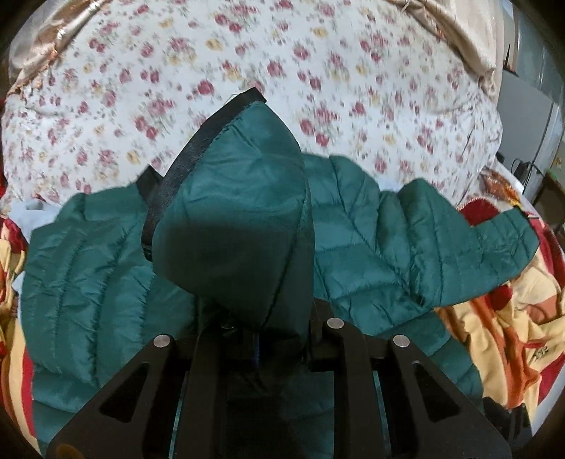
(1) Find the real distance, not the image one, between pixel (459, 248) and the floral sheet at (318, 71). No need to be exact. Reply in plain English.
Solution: The floral sheet at (318, 71) lies at a distance from pixel (459, 248) of about 346 mm.
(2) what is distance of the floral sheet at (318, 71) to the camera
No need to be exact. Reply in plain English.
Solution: The z-distance from the camera to the floral sheet at (318, 71) is 280 mm.
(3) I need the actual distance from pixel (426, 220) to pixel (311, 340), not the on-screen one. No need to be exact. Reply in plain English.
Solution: The vector from pixel (426, 220) to pixel (311, 340) has a length of 233 mm.
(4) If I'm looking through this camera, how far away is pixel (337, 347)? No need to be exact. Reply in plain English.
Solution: The distance from the camera to pixel (337, 347) is 69 mm.
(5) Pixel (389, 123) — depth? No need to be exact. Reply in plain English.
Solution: The camera is separated from pixel (389, 123) by 338 mm.
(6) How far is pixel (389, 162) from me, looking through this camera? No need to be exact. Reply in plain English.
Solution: Pixel (389, 162) is at a depth of 340 mm.
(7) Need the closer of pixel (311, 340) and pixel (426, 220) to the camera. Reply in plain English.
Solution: For pixel (311, 340) versus pixel (426, 220), closer to the camera is pixel (311, 340).
